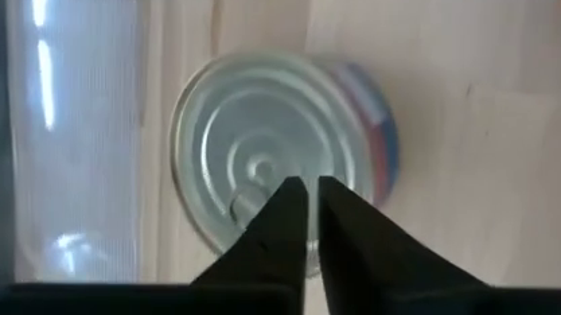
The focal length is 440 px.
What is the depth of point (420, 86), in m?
0.158
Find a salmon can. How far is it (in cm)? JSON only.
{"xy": [283, 115], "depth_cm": 13.6}
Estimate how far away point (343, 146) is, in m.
0.131
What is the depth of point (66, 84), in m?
0.262
